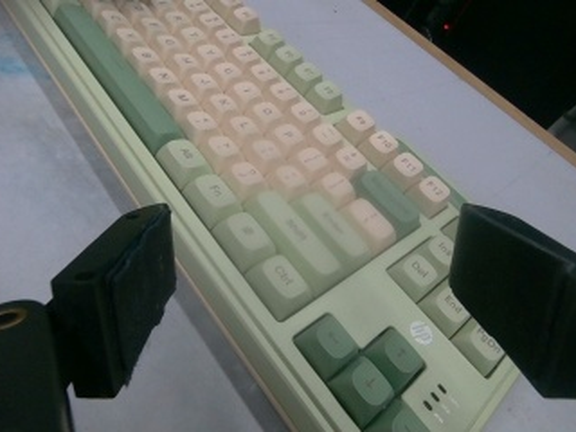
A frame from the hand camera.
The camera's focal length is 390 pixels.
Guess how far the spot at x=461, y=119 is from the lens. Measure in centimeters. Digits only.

36.1

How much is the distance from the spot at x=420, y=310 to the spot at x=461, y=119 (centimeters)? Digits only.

25.5

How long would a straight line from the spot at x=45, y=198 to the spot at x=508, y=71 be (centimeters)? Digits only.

182.4

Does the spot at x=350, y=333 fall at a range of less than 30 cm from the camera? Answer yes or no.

Yes

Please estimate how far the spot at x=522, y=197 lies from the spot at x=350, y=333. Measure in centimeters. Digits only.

23.6

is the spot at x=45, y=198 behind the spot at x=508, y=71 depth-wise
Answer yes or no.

No

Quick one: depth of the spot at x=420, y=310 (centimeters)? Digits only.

16.6

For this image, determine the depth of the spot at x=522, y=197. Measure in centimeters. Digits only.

31.1

